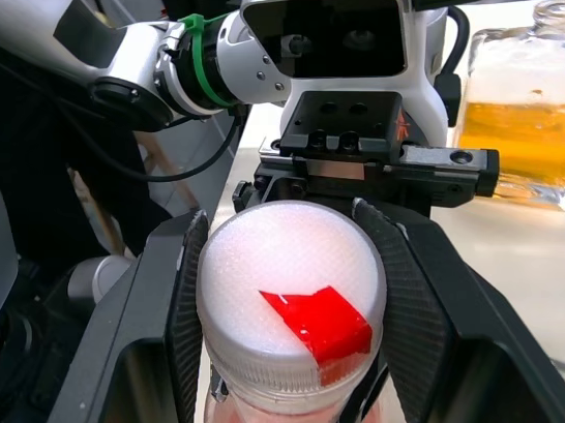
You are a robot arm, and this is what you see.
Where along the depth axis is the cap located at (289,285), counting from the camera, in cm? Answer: I'd say 7.6 cm.
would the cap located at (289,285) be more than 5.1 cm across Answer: no
